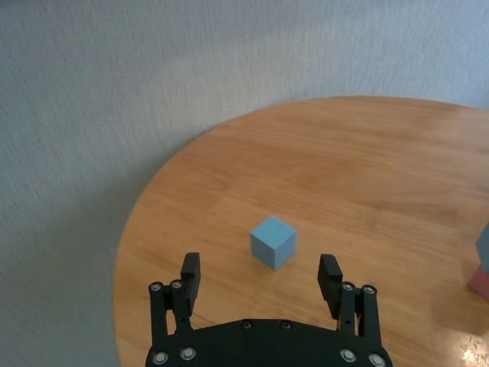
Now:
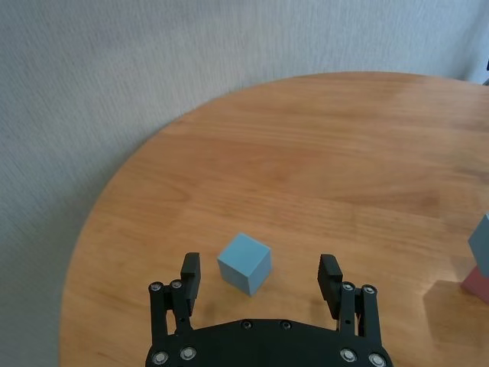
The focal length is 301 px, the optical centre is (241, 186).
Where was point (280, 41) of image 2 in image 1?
[323, 64]
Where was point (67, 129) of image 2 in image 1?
[132, 121]
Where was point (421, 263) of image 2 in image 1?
[432, 262]
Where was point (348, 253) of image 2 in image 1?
[365, 247]
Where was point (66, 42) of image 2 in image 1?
[144, 49]
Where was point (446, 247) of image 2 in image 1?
[458, 252]
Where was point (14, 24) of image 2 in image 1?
[109, 33]
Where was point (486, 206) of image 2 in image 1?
out of view
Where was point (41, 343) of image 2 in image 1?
[79, 309]
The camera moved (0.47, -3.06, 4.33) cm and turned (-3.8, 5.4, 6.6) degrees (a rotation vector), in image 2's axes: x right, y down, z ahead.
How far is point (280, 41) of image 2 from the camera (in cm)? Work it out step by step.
Match in image 1: (323, 64)
Lens distortion: small
Corrected for the turn = (323, 64) rotated by (3.8, -5.4, -6.6) degrees = (280, 36)
Shift in y = 36 - 41 = -5 px, too small to triangulate
Estimated depth ~ 52.2 cm
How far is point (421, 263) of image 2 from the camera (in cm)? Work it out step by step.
Match in image 1: (432, 262)
Lens distortion: small
Corrected for the turn = (432, 262) rotated by (3.8, -5.4, -6.6) degrees = (398, 218)
Shift in y = 218 - 263 = -45 px
Pixels from centre = 218 - 186 = 32 px
Depth = (focal length * move down - pixels from centre * move ahead) / shift = (301 * (-3.06) - 32 * 4.33) / (-45) = (-921.06 - 138.56) / (-45) = -1059.62 / (-45) = 23.5 cm
